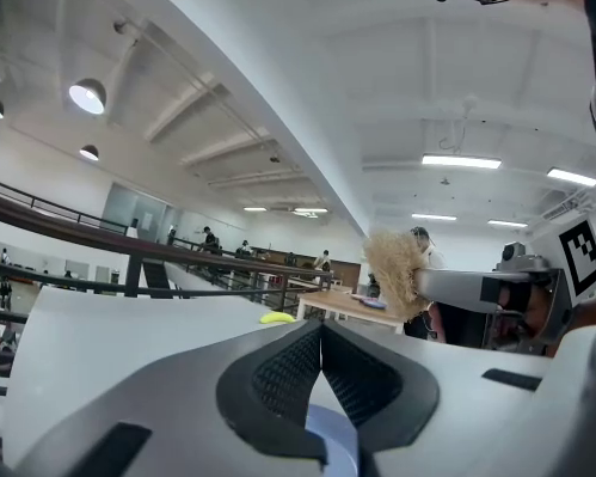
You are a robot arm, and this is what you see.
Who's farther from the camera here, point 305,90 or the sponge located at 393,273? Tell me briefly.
Point 305,90.
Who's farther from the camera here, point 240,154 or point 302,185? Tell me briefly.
Point 302,185.
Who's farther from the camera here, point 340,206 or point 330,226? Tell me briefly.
Point 330,226.
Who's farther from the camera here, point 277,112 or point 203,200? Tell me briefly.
Point 203,200.
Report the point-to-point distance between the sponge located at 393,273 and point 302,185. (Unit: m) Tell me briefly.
It's about 5.72 m.
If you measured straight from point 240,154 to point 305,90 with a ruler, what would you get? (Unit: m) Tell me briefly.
Around 3.56 m.
